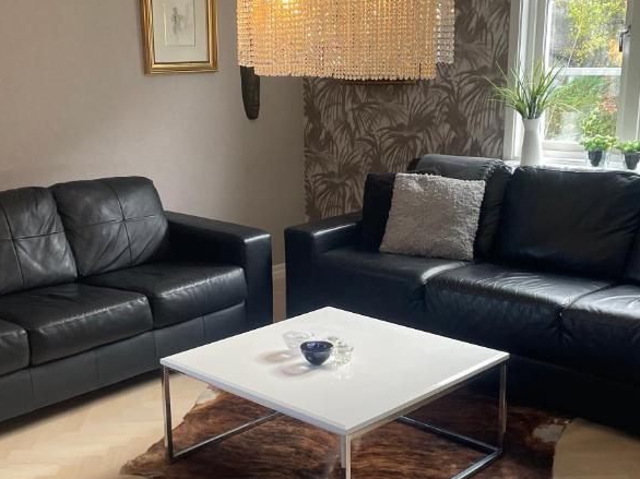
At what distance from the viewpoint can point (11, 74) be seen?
4094mm

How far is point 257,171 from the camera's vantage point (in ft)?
17.6

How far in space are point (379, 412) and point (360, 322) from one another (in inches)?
34.4

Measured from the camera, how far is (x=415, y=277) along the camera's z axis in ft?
12.5

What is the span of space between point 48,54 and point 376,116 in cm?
199

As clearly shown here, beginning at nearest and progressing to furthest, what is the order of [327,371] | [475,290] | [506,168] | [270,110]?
[327,371] < [475,290] < [506,168] < [270,110]

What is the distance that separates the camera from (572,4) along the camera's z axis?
4.41 m

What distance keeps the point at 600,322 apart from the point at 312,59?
4.85 feet

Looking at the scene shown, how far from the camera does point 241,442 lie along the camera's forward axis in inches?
128

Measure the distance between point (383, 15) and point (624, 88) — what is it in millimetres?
1989

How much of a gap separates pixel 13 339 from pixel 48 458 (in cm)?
48

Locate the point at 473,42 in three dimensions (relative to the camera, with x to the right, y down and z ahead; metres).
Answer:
(0.86, -1.11, 4.68)

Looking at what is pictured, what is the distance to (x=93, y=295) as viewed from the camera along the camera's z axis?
11.9 feet

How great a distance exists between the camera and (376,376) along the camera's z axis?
275cm

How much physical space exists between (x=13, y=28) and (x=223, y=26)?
135 cm

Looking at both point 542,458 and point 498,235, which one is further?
point 498,235

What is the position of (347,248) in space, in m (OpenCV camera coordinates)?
(0.15, 0.05, 4.33)

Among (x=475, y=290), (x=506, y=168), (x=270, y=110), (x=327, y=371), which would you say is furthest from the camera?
(x=270, y=110)

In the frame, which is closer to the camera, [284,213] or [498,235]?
[498,235]

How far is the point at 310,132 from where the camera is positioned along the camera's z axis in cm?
561

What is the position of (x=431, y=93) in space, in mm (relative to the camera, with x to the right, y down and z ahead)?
(660, -862, 4915)

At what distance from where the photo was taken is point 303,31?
9.39 ft
